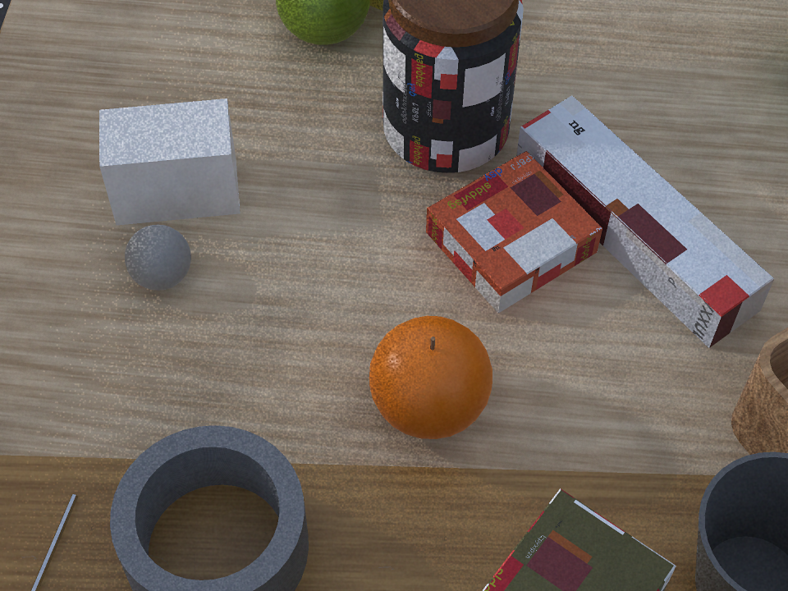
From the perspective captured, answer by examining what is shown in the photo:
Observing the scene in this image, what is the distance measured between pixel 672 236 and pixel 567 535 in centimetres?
28.8

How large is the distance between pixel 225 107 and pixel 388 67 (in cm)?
10.6

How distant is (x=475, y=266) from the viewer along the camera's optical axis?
0.831m

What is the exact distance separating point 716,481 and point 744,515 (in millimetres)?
58

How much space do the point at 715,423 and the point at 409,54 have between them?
0.285m

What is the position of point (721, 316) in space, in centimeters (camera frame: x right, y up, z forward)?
(19.3, -1.2, 79.5)

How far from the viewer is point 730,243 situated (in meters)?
0.823

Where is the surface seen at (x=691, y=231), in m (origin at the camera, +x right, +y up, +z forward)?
(0.182, 0.039, 0.828)

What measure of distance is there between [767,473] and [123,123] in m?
0.436

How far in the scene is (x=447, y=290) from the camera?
2.784ft

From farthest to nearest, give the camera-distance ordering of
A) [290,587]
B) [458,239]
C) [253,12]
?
[253,12]
[458,239]
[290,587]

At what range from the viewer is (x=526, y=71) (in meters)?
0.949

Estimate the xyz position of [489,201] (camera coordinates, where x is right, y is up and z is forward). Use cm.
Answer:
(6.0, 5.9, 85.2)

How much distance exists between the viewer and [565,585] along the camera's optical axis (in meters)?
0.581

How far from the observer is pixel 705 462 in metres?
0.784

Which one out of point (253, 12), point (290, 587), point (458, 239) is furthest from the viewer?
point (253, 12)

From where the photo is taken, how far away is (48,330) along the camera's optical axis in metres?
0.831

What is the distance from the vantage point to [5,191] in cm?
88.9

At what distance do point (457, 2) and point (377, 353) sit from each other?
0.214 m

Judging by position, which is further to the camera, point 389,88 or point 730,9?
point 730,9

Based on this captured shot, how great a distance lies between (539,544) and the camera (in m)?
0.591

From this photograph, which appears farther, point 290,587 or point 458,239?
point 458,239

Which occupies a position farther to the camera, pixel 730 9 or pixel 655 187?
pixel 730 9
